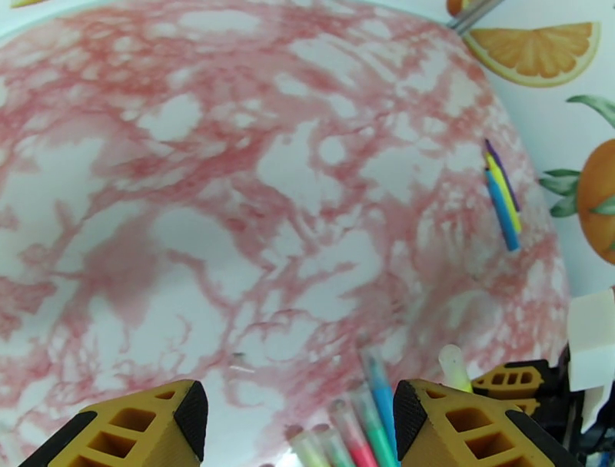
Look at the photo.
1. After a pan to centre the yellow pen seen at (494, 167) that goes twice as far as needed, on which side of centre does the yellow pen seen at (494, 167) end up, left or right?
Left.
2. Swinging the camera right or left would put the blue pen seen at (504, 220) closer to the centre of view. Which is it?
Right.
